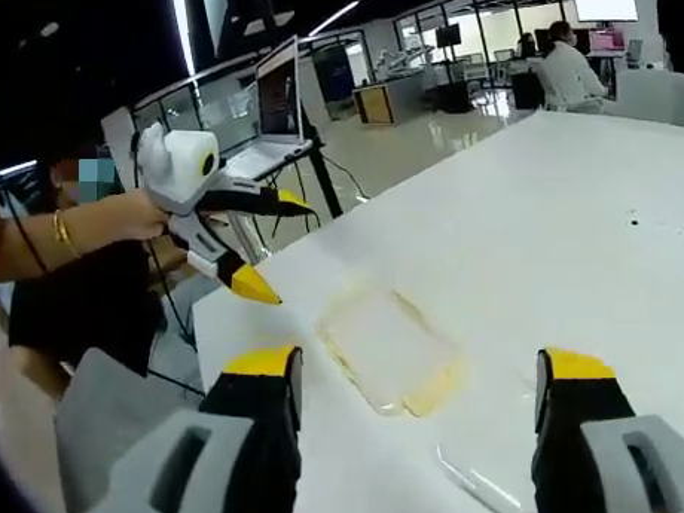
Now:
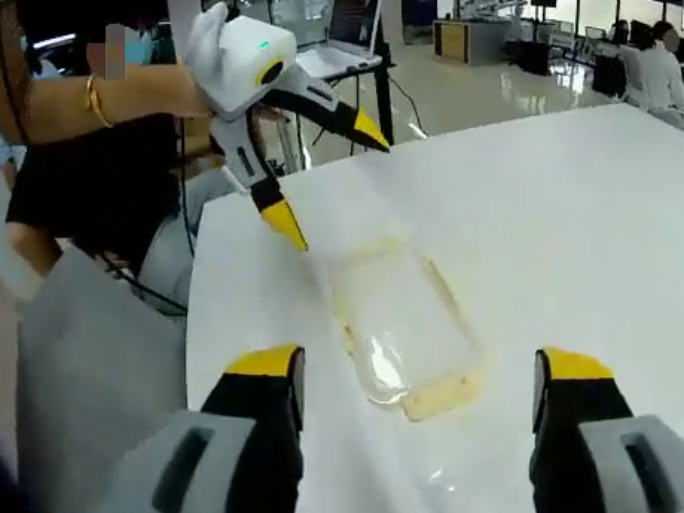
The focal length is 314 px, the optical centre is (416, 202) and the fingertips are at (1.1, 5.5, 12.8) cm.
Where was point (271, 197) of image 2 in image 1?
[234, 264]
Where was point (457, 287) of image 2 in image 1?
[424, 306]
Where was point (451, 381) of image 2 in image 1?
[437, 376]
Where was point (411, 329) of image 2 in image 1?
[393, 348]
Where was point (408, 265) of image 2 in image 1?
[379, 302]
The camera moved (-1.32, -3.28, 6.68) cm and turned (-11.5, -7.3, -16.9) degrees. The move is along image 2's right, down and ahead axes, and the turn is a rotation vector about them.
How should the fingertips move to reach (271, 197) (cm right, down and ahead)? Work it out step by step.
In image 1: (234, 264)
Lens distortion: too large to triangulate
Depth by eye ≈ 23.9 cm
Right of the camera ≈ -12.0 cm
Down from the camera ≈ -0.5 cm
Offset = (right, down, depth) − fingertips = (-12.0, -0.5, 23.9) − (1.1, 5.5, 12.8) = (-13.1, -6.0, 11.1) cm
Between the fingers? no
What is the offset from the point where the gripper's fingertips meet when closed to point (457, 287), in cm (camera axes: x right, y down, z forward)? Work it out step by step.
In image 1: (424, 306)
Lens distortion: small
Without the rotation = (424, 306) rotated by (11.5, 7.3, 16.9) degrees = (442, 244)
Parallax in y = 244 − 287 = -43 px
Pixels from centre = 244 − 202 = 42 px
Depth = (focal length × move down − pixels from centre × move ahead) / parallax = (314 × (-3.28) − 42 × 6.68) / (-43) = (-1029.92 − 280.56) / (-43) = -1310.48 / (-43) = 30.5 cm
Right of the camera ≈ 4.0 cm
Down from the camera ≈ 8.5 cm
Offset = (right, down, depth) − fingertips = (4.0, 8.5, 30.5) − (1.1, 5.5, 12.8) = (2.9, 3.0, 17.7) cm
Between the fingers? no
